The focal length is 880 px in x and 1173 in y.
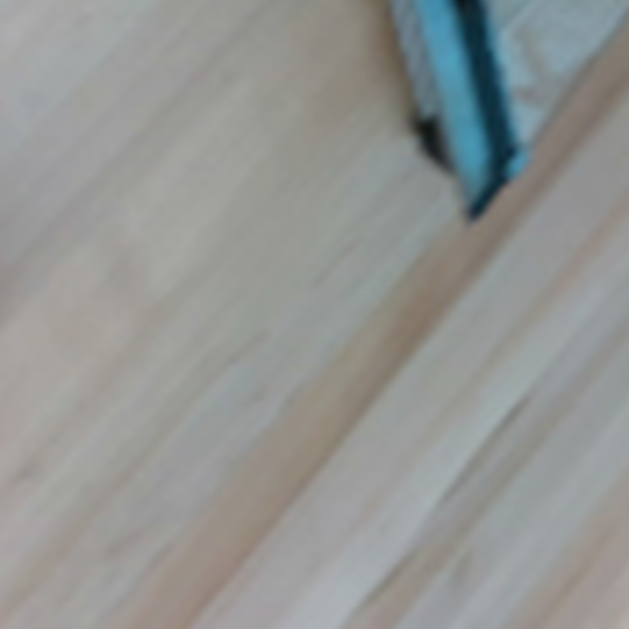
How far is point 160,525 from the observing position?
0.372 m

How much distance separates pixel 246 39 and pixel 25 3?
0.074m

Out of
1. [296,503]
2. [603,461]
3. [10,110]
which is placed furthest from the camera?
[603,461]

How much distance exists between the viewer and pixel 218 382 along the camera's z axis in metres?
0.360

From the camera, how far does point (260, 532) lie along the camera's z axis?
402mm

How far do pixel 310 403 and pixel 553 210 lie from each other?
140mm

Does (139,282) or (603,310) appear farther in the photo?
(603,310)

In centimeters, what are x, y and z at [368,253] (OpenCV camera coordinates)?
(2.3, -1.9, 37.5)

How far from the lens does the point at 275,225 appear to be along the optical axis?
34.7 centimetres

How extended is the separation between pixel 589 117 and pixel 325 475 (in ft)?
0.581

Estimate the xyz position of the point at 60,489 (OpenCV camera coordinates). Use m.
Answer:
(-0.096, 0.050, 0.342)

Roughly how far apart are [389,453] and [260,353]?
93mm

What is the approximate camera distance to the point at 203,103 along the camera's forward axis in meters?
0.315

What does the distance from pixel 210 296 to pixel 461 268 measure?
0.125 metres

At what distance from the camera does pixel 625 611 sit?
1.964ft

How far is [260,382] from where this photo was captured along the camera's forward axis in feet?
1.217

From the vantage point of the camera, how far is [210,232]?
0.334 metres

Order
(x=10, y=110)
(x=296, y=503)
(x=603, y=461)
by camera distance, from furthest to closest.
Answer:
(x=603, y=461), (x=296, y=503), (x=10, y=110)

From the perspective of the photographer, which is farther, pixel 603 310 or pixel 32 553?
pixel 603 310

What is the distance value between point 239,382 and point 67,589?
0.092 m

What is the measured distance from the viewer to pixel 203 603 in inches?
15.76

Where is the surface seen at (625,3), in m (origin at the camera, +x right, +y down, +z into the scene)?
(0.140, -0.105, 0.394)

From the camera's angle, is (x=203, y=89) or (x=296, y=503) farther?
(x=296, y=503)
